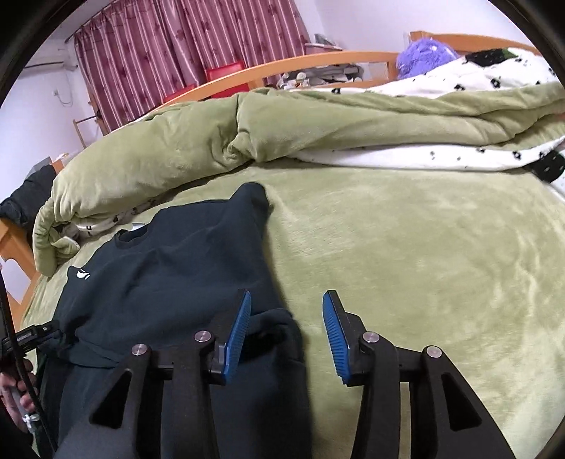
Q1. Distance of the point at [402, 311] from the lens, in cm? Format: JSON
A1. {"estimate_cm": 15.9}

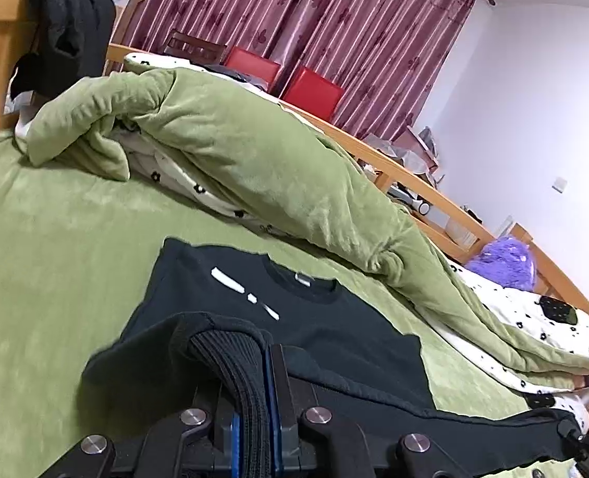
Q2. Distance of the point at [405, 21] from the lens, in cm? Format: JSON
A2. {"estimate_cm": 201.1}

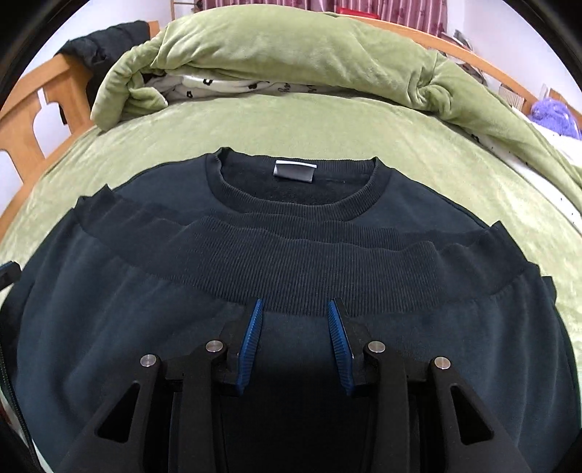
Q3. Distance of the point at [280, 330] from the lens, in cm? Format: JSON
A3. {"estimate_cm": 11.1}

